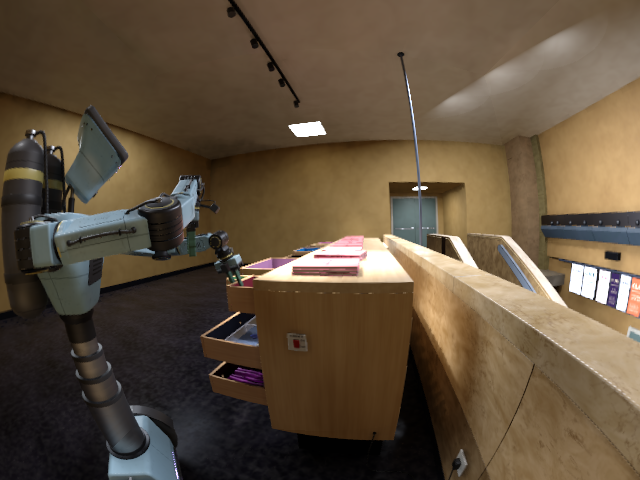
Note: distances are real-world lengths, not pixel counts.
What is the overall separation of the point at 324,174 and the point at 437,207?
4.38m

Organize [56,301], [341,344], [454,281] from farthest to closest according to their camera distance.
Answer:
[454,281] > [341,344] > [56,301]

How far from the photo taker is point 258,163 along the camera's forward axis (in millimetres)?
6855

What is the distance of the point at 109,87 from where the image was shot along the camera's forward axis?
7.348 ft

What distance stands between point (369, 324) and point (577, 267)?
19.194 feet

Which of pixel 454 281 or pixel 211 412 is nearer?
pixel 454 281

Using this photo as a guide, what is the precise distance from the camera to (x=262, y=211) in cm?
690.6

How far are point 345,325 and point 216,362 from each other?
5.256 feet

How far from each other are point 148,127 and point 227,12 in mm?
3799

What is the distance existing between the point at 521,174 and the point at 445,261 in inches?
228.98

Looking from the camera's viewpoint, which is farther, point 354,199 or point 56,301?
point 354,199

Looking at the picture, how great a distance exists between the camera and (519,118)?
358.3cm

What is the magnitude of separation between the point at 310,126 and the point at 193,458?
578.1cm

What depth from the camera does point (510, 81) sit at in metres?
2.48

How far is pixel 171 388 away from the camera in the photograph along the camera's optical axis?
51.86 inches

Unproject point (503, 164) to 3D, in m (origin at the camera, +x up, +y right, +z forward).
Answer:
(2.196, 5.338, 5.416)

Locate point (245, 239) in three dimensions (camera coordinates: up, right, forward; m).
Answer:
(0.015, -2.239, 7.066)

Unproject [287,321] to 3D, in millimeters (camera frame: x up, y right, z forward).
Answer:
(-292, -116, 831)

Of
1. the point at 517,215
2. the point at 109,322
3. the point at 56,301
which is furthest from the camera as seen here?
the point at 517,215

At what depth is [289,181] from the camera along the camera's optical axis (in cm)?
669.5

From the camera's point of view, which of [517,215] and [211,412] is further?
[517,215]

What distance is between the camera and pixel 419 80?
3105mm

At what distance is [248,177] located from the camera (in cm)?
694.2
